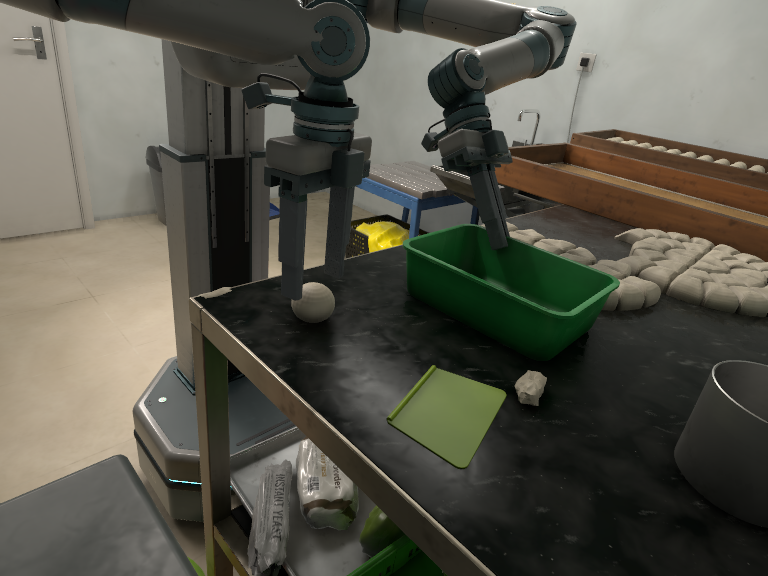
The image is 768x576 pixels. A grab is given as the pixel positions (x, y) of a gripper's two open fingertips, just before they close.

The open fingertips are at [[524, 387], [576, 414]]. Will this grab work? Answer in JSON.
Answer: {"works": false, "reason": "finger_hits_object"}

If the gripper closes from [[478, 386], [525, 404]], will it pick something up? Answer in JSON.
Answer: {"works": false, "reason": "finger_hits_object"}

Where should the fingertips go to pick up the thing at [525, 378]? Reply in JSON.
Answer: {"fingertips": [[505, 383], [551, 401]]}

